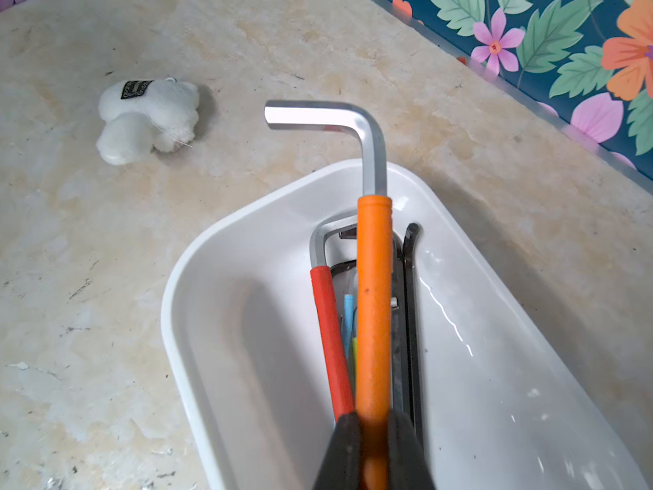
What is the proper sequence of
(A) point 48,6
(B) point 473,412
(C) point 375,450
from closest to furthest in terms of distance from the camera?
(C) point 375,450
(B) point 473,412
(A) point 48,6

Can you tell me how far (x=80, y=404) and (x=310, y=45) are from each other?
351 millimetres

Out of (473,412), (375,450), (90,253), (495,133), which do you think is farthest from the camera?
(495,133)

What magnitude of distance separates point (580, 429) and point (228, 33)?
0.435m

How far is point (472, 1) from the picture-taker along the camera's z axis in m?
0.309

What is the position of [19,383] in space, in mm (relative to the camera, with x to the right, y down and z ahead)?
(-201, 85, 228)

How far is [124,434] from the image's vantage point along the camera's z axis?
0.692ft

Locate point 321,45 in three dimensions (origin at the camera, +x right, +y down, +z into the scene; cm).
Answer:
(-0.3, -19.8, 34.6)

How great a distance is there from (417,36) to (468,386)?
1.110 feet

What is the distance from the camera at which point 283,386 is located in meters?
0.210

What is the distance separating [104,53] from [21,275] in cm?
22.6

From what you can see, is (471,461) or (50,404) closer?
(471,461)

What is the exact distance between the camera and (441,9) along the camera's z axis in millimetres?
337

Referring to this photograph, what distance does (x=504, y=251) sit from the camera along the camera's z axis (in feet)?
0.785

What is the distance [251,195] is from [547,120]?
288mm

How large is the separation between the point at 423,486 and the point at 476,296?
0.142 meters

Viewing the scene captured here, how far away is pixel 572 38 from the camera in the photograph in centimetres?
25.8

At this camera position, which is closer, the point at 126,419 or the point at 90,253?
the point at 126,419

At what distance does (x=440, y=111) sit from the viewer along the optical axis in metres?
0.302

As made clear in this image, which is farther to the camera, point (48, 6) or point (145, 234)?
point (48, 6)

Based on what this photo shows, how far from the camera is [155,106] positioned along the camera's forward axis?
25.7 cm

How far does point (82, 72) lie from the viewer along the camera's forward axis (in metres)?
0.344

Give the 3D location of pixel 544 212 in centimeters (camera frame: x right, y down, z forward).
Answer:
(18.4, -2.5, 25.1)
